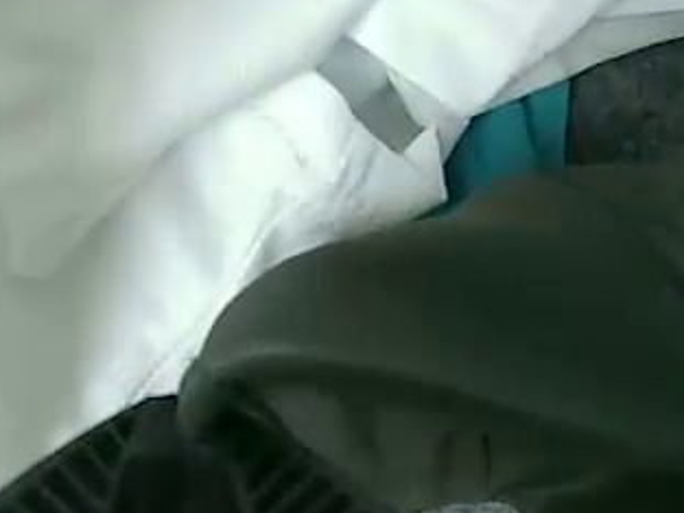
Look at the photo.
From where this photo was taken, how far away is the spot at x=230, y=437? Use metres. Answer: Approx. 0.122 metres.
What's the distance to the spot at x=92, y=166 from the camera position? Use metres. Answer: Approx. 0.159 metres.
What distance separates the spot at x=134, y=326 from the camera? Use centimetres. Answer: Approx. 17.8 centimetres.
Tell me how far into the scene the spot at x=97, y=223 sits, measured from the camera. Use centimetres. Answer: Approx. 17.2 centimetres.
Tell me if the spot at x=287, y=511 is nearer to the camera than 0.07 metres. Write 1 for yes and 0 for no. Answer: 0
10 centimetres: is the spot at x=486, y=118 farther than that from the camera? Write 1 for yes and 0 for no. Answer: 1
